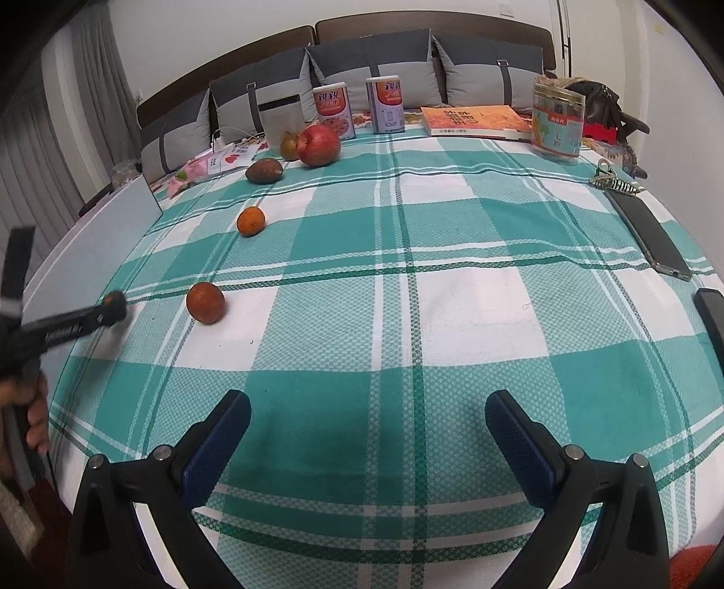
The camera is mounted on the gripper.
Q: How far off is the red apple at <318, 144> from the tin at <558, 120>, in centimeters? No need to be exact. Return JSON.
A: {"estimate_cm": 36}
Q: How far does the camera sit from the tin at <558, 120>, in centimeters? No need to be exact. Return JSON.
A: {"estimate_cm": 27}
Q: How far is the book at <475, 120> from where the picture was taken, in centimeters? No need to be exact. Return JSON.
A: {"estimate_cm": 40}
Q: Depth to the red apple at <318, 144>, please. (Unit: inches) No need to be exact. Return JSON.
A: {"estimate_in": 13}
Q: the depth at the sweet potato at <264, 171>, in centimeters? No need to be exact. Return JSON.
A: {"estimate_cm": 35}
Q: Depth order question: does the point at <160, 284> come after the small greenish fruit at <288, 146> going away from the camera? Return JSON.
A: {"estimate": false}
